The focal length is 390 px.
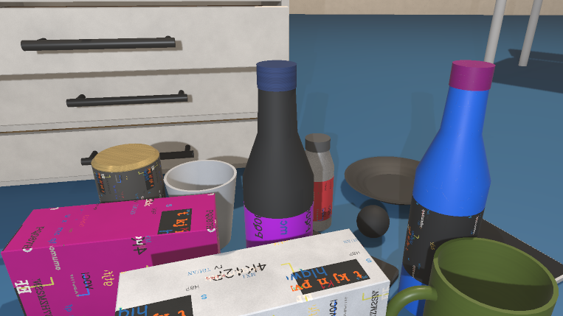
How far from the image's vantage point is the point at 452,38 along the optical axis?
83.77 inches

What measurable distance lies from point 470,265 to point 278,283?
0.171 meters

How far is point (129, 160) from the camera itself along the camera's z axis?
40.1cm

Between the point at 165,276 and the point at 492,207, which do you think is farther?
the point at 492,207

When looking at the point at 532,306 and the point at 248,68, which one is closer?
the point at 532,306

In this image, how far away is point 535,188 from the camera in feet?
1.919

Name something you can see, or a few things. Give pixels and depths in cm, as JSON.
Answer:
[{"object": "ball", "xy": [372, 221], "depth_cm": 45.7}, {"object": "bottle", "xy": [449, 177], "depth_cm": 30.4}, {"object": "box", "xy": [94, 250], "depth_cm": 33.2}, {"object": "plate", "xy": [384, 178], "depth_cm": 61.3}]

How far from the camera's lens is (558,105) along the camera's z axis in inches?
38.47

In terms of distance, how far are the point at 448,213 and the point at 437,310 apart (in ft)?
0.249

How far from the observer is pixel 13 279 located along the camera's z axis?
0.331 meters

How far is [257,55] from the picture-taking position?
501mm

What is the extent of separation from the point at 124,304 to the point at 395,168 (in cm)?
48.4

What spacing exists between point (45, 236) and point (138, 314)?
0.486ft

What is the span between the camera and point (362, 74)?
132.2cm

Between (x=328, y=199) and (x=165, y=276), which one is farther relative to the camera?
(x=328, y=199)

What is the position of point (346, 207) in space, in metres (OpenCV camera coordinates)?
(0.091, 0.069, 0.545)

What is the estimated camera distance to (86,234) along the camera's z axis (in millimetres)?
339

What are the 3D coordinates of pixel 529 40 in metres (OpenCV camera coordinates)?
(0.899, -0.426, 1.397)
